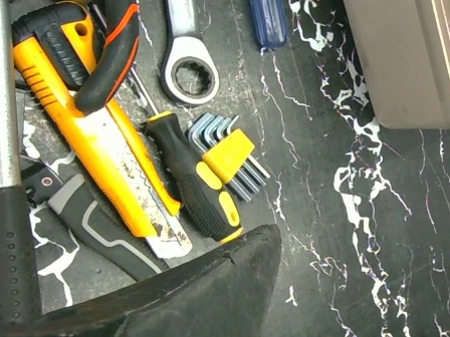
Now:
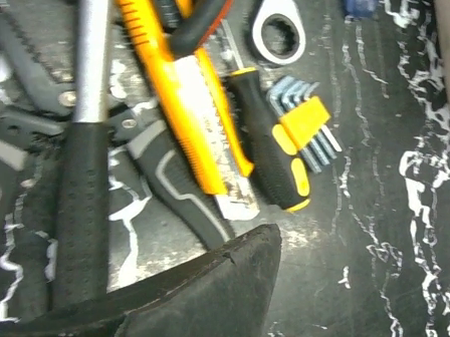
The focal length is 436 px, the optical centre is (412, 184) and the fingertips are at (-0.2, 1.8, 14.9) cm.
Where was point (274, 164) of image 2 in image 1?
[201, 201]
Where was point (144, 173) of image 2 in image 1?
[69, 226]
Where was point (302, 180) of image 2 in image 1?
[232, 211]
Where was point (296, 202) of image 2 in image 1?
[229, 232]
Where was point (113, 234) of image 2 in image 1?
[44, 289]
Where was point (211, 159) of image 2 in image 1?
[136, 204]
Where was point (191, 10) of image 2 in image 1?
[95, 66]
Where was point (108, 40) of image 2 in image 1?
[13, 106]
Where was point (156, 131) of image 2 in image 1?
[76, 185]
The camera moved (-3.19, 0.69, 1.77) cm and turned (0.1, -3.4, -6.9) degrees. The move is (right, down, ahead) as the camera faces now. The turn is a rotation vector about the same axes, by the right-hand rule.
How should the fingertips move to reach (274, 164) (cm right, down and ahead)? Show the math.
In image 1: (201, 201)
Lens distortion: small
Corrected for the turn = (201, 201) rotated by (-0.1, 3.4, 6.9) degrees = (231, 178)
Parallax in x = 231 − 274 = -43 px
Pixels from centre = 231 − 412 = -181 px
Depth = (focal length × move right − pixels from centre × move ahead) ÷ parallax = (436 × (-3.19) − (-181) × 1.77) ÷ (-43) = (-1390.84 − (-320.37)) ÷ (-43) = -1070.47 ÷ (-43) = 24.9 cm
Right of the camera = (x − centre x) × depth ÷ focal length = (274 − 412) × 24.9 ÷ 436 = -7.9 cm
Down from the camera = (y − centre y) × depth ÷ focal length = (164 − 184) × 24.9 ÷ 436 = -1.1 cm
Offset = (right, down, depth) − fingertips = (-7.9, -1.1, 24.9) − (-0.2, 1.8, 14.9) = (-7.7, -2.9, 10.0) cm
Is that point where the fingertips would close? no
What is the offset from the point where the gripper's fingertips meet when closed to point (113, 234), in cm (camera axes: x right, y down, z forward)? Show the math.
In image 1: (44, 289)
Lens distortion: small
Corrected for the turn = (44, 289) rotated by (-0.1, 3.4, 6.9) degrees = (77, 243)
Parallax in x = 77 − 113 = -36 px
Pixels from centre = 77 − 412 = -335 px
Depth = (focal length × move right − pixels from centre × move ahead) ÷ parallax = (436 × (-3.19) − (-335) × 1.77) ÷ (-36) = (-1390.84 − (-592.95)) ÷ (-36) = -797.89 ÷ (-36) = 22.2 cm
Right of the camera ≈ -15.5 cm
Down from the camera ≈ 2.6 cm
Offset = (right, down, depth) − fingertips = (-15.5, 2.6, 22.2) − (-0.2, 1.8, 14.9) = (-15.3, 0.8, 7.3) cm
Is that point where the fingertips would close? no
